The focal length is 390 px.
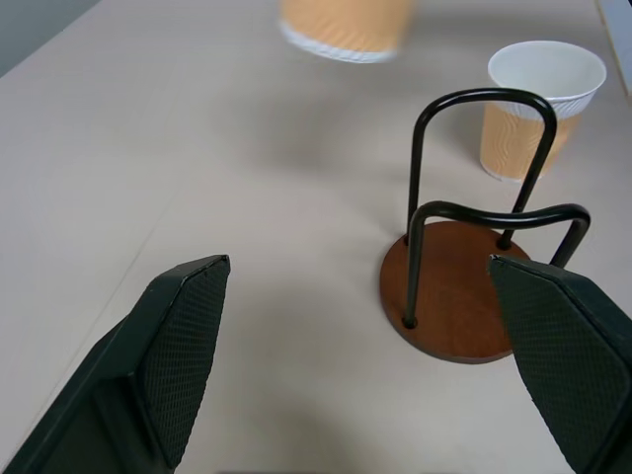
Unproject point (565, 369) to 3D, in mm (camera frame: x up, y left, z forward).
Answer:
(-25, -47, 73)

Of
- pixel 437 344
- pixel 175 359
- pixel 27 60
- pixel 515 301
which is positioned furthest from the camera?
pixel 27 60

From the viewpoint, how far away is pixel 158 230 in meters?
0.338

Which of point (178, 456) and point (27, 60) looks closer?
point (178, 456)

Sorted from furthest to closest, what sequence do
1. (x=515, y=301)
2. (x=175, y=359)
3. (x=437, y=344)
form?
(x=437, y=344) → (x=515, y=301) → (x=175, y=359)

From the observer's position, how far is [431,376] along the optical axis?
9.37 inches

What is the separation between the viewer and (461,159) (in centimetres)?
34.3

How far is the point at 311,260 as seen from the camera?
295 millimetres

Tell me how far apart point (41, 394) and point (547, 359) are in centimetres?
30.8

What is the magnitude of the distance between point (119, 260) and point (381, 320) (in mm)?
219

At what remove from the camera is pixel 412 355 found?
0.247 metres

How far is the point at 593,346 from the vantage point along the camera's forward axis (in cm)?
6.5

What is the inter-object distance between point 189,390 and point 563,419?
72mm

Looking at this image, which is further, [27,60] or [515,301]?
[27,60]

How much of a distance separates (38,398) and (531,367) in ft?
1.000

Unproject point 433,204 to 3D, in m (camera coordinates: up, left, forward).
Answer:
(0.014, -0.047, 0.158)

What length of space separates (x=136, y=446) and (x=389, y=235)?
256 millimetres

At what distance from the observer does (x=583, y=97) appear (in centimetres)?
25.6

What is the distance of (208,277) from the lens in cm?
8.9

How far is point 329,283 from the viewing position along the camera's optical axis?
0.281 m

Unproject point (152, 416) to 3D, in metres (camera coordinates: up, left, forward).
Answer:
(-0.029, 0.027, 0.063)

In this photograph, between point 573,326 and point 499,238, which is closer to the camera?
point 573,326

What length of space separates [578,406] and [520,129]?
25.9 centimetres
